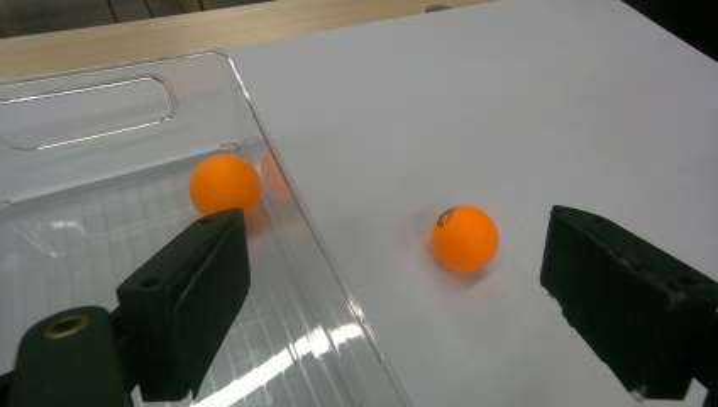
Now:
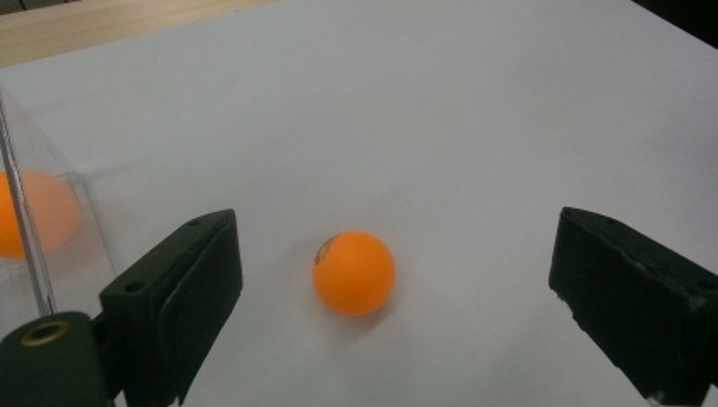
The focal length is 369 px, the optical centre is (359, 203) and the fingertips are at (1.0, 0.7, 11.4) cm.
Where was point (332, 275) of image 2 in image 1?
[453, 237]
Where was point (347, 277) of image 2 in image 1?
[465, 239]
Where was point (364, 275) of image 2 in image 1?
[478, 239]
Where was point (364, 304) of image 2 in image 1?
[474, 263]
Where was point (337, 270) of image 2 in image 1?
[456, 235]
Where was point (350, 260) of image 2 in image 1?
[466, 228]
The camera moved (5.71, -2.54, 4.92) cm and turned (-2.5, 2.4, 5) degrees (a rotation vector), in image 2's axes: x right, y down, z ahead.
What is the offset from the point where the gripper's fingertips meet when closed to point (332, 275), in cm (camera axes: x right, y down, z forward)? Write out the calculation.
In image 1: (453, 237)
Lens distortion: small
Without the rotation = (453, 237) rotated by (2.5, -2.4, -5) degrees = (438, 213)
Parallax in x = 438 - 332 = 106 px
Pixels from centre = 438 - 359 = 79 px
Depth = (focal length · move right - pixels from centre · move ahead) / parallax = (369 · 5.71 - 79 · 4.92) / 106 = (2106.99 - 388.68) / 106 = 1718.31 / 106 = 16.2 cm
Right of the camera = (x - centre x) · depth / focal length = (332 - 359) · 16.2 / 369 = -1.2 cm
Down from the camera = (y - centre y) · depth / focal length = (275 - 203) · 16.2 / 369 = 3.2 cm
Offset = (right, down, depth) - fingertips = (-1.2, 3.2, 16.2) - (1.0, 0.7, 11.4) = (-2.2, 2.5, 4.8) cm
Between the fingers? no
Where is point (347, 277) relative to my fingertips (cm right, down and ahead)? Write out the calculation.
In image 1: (465, 239)
Lens distortion: small
Without the rotation = (465, 239) rotated by (2.5, -2.4, -5) degrees = (450, 214)
Parallax in x = 450 - 347 = 103 px
Pixels from centre = 450 - 359 = 91 px
Depth = (focal length · move right - pixels from centre · move ahead) / parallax = (369 · 5.71 - 91 · 4.92) / 103 = (2106.99 - 447.72) / 103 = 1659.27 / 103 = 16.1 cm
Right of the camera = (x - centre x) · depth / focal length = (347 - 359) · 16.1 / 369 = -0.5 cm
Down from the camera = (y - centre y) · depth / focal length = (277 - 203) · 16.1 / 369 = 3.2 cm
Offset = (right, down, depth) - fingertips = (-0.5, 3.2, 16.1) - (1.0, 0.7, 11.4) = (-1.5, 2.5, 4.7) cm
Between the fingers? no
